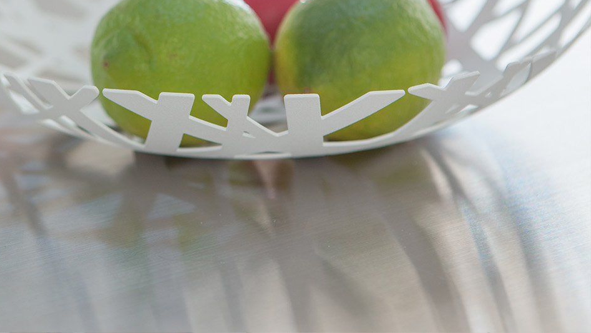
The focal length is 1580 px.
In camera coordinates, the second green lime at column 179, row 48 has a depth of 54.6 cm.
